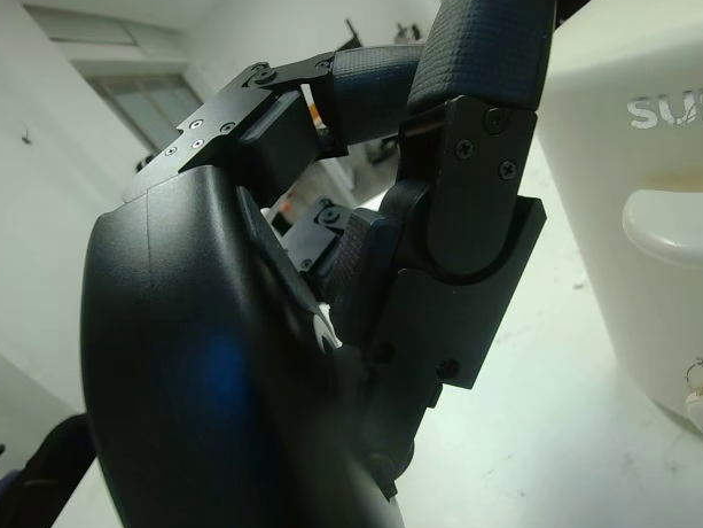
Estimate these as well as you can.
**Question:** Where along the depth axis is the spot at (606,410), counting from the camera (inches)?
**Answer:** 6.5 inches.

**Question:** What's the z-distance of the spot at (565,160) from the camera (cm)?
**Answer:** 10.0 centimeters.

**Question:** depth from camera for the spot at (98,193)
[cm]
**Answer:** 177.1 centimeters.

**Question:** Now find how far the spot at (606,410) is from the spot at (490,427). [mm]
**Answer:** 56 millimeters.

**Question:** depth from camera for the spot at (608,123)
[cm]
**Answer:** 8.2 centimeters.

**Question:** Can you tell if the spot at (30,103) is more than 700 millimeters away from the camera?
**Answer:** Yes.

